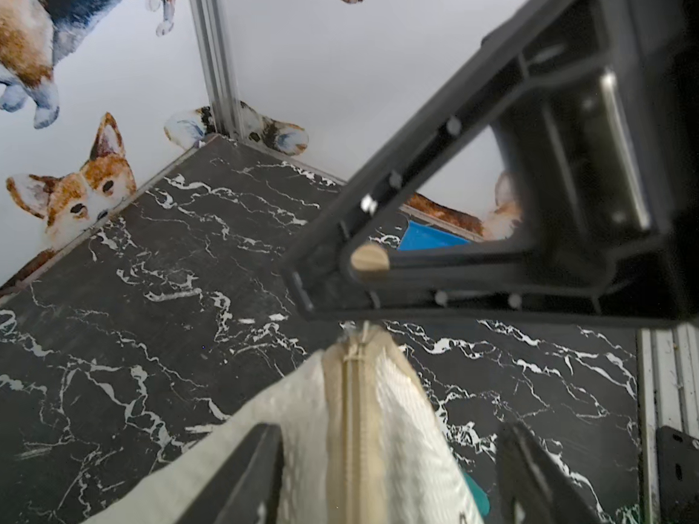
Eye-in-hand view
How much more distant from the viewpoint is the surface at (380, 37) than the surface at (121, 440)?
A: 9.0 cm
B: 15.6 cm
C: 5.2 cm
A: 9.0 cm
